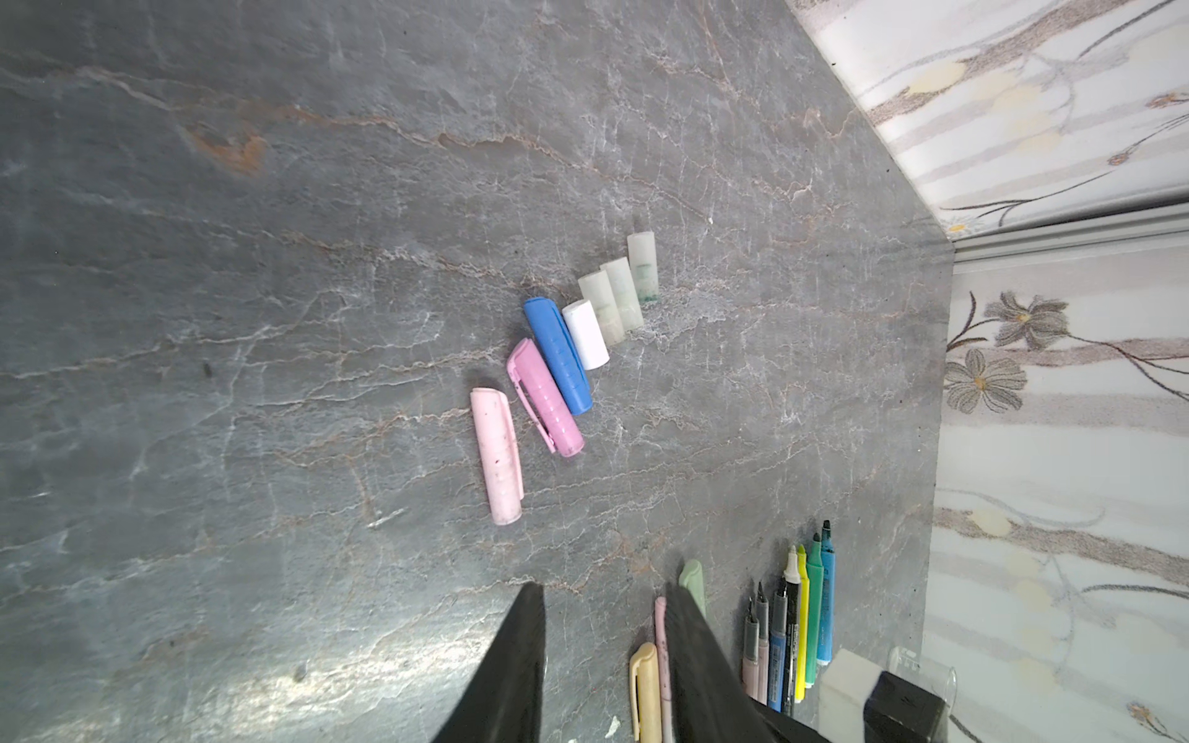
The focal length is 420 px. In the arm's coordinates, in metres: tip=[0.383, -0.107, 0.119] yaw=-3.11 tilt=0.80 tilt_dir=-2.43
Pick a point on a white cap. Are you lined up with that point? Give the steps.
White cap: at (579, 313)
Spot straight below the gripper: (443, 494)
Error right in the picture ≈ 0.060 m
Error up in the picture ≈ 0.076 m
Picture right, in the arm's axes = (cos(yaw), sin(yaw)) = (cos(-3.11), sin(-3.11)) = (-1.000, -0.032)
Picture up, in the arm's axes = (-sin(yaw), cos(yaw)) = (0.032, -1.000)
Move = error right × picture right + error up × picture up = 0.060 × (-1.000, -0.032) + 0.076 × (0.032, -1.000) = (-0.058, -0.078) m
New position = tip + move = (0.383, -0.107) + (-0.058, -0.078) = (0.325, -0.185) m
Length of the move = √((-0.058)² + (-0.078)²) = 0.097 m
Lined up (within 0.02 m)? 0.097 ≥ 0.02, so no
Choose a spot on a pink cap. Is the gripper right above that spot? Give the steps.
Pink cap: at (526, 364)
Spot straight below the gripper: (443, 494)
Error right in the picture ≈ 0.034 m
Error up in the picture ≈ 0.052 m
Picture right, in the arm's axes = (cos(yaw), sin(yaw)) = (cos(-3.11), sin(-3.11)) = (-1.000, -0.032)
Picture up, in the arm's axes = (-sin(yaw), cos(yaw)) = (0.032, -1.000)
Move = error right × picture right + error up × picture up = 0.034 × (-1.000, -0.032) + 0.052 × (0.032, -1.000) = (-0.032, -0.053) m
New position = tip + move = (0.383, -0.107) + (-0.032, -0.053) = (0.351, -0.160) m
Length of the move = √((-0.032)² + (-0.053)²) = 0.062 m
Lined up (within 0.02 m)? 0.062 ≥ 0.02, so no
